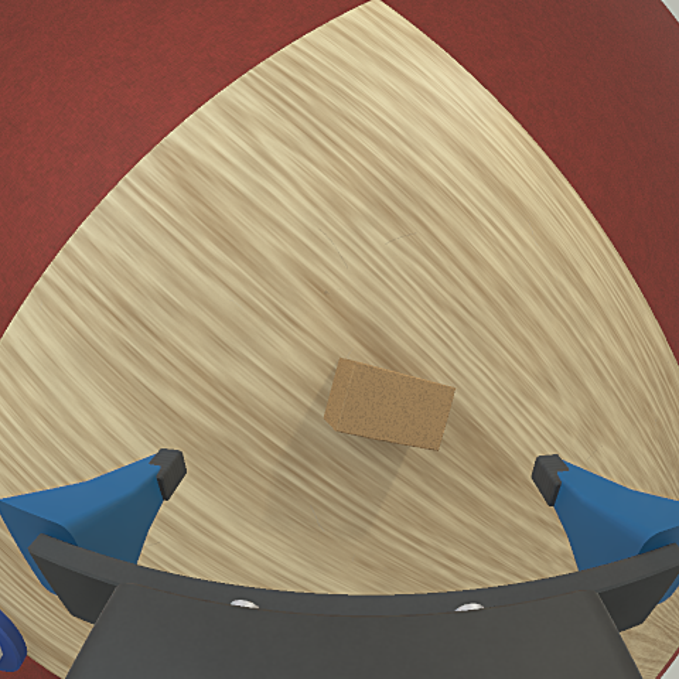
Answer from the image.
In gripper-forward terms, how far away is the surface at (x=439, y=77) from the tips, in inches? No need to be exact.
9 inches
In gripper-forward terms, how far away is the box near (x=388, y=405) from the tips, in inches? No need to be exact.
4 inches
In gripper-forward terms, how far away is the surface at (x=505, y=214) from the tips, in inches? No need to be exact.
9 inches
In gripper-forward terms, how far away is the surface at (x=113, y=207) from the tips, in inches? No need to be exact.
5 inches
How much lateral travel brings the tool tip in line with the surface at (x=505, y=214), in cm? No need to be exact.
Right by 12 centimetres
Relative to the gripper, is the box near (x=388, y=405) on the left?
No
